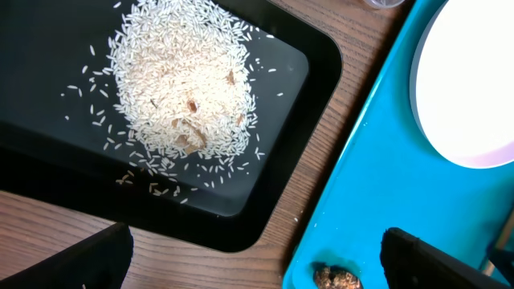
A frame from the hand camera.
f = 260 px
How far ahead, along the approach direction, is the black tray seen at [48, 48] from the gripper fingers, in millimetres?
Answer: Approximately 127 mm.
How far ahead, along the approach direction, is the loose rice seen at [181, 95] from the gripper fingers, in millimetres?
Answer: Approximately 133 mm.
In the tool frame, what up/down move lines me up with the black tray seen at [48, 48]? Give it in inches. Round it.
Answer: Move 2 in up.
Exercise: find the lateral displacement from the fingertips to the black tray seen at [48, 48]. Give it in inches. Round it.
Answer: 6 in to the left, roughly.
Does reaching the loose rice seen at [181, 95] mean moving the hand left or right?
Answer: Left, no doubt.
